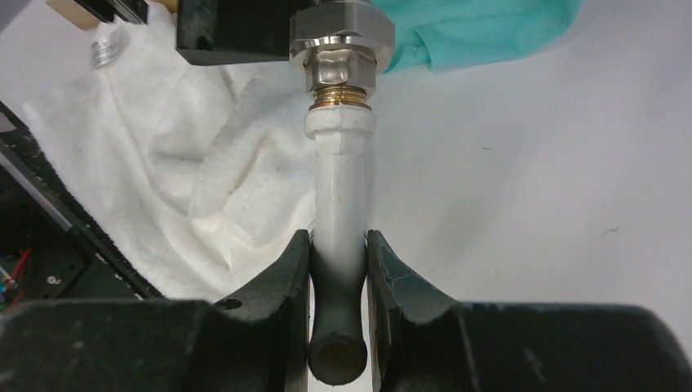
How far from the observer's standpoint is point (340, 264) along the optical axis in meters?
0.124

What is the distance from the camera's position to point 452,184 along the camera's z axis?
357mm

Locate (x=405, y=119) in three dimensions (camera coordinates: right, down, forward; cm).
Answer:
(6.6, -8.3, 37.7)

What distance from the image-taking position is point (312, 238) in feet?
0.439

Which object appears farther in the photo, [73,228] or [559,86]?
[73,228]

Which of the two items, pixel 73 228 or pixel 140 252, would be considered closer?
pixel 140 252

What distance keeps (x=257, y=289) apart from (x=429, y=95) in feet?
1.119

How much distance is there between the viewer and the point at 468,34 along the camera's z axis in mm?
373

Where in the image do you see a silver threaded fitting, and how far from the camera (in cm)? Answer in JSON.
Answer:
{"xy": [343, 33], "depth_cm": 11.7}

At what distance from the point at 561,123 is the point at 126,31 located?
1.636ft

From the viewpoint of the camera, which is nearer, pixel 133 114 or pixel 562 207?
pixel 562 207

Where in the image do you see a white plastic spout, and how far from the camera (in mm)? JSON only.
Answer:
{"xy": [341, 188], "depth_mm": 127}

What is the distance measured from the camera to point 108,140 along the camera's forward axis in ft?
1.334

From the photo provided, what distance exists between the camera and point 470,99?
0.372 m

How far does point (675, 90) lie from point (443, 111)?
0.225m

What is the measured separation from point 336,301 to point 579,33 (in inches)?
16.37

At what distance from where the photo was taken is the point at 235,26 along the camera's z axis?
0.157 metres

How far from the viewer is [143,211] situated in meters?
0.379

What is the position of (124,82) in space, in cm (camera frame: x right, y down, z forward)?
(-25.9, -13.5, 41.3)
